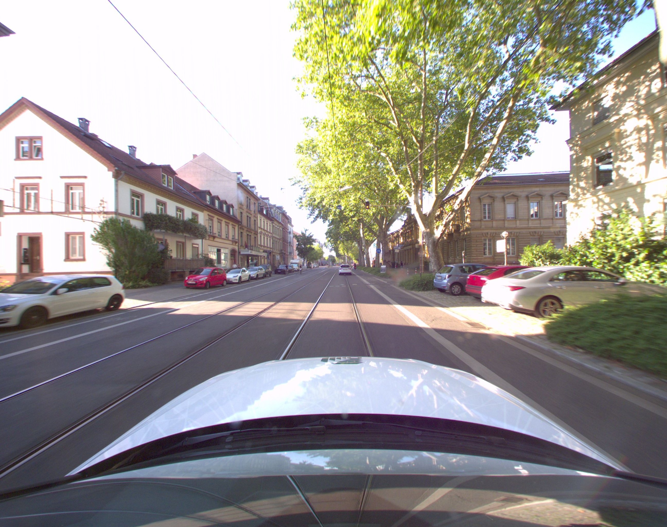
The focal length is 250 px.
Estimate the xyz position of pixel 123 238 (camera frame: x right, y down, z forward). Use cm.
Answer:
(-1428, -157, 1657)

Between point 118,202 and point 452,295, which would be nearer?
point 452,295

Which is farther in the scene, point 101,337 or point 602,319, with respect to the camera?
point 101,337

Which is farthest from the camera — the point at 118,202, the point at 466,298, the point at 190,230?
the point at 190,230

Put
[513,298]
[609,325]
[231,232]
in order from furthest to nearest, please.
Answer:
[231,232] → [513,298] → [609,325]

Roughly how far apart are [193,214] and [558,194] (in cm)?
4162

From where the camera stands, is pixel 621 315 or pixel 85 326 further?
pixel 85 326

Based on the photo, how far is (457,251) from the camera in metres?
34.3

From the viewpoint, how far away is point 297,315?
290 inches

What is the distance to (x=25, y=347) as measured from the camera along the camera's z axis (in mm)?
5191

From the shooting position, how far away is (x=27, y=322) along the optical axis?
23.8 ft

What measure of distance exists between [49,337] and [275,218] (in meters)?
58.3

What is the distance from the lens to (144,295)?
1392 centimetres

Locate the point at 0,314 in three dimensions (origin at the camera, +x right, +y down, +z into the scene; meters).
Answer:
(-9.19, 1.41, 6.80)

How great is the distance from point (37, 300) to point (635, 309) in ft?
47.7

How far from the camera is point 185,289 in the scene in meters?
17.0

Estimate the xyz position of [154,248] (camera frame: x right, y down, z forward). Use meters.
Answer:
(-13.28, -0.96, 18.03)

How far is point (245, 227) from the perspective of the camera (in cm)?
4266

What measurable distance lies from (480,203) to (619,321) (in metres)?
29.5

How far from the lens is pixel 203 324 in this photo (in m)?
6.52

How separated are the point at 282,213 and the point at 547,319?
71.1 metres

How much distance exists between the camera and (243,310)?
830cm

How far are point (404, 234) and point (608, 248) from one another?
4872 centimetres
